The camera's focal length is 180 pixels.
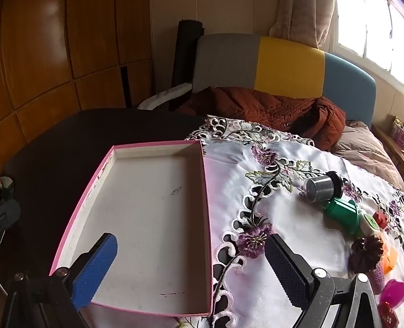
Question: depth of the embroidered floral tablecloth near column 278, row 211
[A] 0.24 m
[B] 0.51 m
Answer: A

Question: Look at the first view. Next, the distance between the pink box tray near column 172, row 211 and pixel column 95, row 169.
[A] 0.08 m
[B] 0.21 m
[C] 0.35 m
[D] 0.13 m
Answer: B

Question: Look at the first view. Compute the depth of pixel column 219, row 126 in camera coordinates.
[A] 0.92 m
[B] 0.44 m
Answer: B

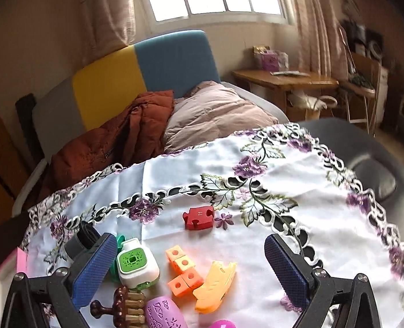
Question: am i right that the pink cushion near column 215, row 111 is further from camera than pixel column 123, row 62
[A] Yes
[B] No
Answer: B

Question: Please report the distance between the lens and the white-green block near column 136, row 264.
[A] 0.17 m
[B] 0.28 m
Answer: A

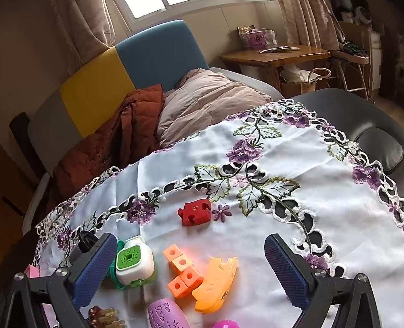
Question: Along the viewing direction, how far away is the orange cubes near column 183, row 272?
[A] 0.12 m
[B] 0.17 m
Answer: B

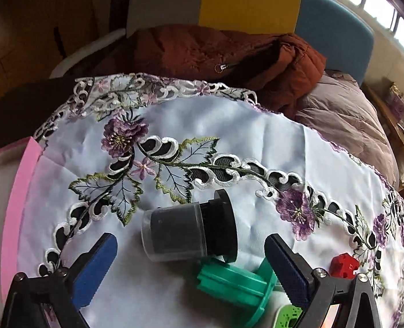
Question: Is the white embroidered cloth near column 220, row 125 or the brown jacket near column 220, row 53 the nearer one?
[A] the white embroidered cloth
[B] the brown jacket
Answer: A

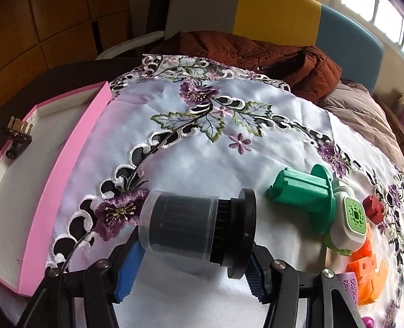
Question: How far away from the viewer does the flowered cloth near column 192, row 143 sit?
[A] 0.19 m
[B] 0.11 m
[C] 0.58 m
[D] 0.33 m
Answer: A

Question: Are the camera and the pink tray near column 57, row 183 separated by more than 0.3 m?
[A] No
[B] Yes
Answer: A

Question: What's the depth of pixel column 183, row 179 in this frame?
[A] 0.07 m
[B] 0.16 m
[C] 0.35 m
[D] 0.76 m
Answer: B

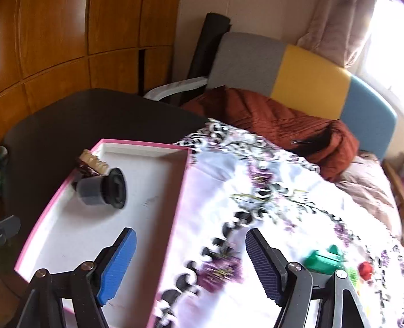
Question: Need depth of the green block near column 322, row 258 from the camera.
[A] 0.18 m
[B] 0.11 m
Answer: A

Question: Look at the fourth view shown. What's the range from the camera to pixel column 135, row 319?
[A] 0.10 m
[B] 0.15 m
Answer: A

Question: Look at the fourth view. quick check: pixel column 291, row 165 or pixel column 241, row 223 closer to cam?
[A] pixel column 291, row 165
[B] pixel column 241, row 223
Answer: B

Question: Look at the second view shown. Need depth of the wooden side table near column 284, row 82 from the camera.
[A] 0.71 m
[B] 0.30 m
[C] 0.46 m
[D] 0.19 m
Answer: A

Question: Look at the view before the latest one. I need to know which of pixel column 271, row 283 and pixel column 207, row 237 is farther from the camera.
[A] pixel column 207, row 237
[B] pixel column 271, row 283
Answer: A

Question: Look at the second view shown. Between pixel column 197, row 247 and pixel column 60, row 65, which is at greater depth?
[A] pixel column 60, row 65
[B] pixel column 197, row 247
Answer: A

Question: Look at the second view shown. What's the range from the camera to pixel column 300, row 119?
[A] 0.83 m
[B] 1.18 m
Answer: A

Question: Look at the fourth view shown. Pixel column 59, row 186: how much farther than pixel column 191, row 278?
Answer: 0.03 m

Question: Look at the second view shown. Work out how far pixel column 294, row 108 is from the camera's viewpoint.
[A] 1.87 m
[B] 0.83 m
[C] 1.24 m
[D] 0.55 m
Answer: B

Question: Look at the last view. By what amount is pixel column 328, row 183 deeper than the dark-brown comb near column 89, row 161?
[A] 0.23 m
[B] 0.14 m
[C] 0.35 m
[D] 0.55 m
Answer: B

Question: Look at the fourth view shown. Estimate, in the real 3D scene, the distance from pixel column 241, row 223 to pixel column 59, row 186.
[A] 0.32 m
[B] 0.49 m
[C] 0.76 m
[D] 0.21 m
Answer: D

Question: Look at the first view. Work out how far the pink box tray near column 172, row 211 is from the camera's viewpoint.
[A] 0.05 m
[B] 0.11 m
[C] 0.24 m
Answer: C

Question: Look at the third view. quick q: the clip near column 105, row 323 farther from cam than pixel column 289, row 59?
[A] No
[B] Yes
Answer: A

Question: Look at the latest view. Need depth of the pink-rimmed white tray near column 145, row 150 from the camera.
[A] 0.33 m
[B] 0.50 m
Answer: A

